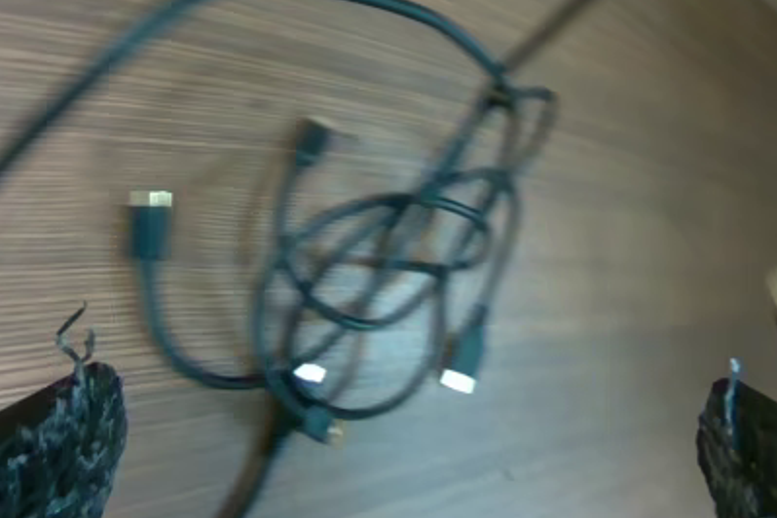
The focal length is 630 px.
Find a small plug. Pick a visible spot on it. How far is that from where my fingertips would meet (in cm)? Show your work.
Where the fingertips would meet: at (415, 402), depth: about 9.5 cm
Small plug: at (150, 205), depth: about 26.9 cm
Forward = object depth - fingertip depth = 26.9 - 9.5 = 17.4 cm
Right of the fingertips: about -11.5 cm
Down from the fingertips: about -2.2 cm
Distance = sqrt(forward^2 + right^2 + down^2) = sqrt(17.4^2 + (-11.5)^2 + (-2.2)^2) = 21.0 cm
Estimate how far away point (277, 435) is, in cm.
30.2
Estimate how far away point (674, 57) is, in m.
0.62
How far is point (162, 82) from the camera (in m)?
0.28
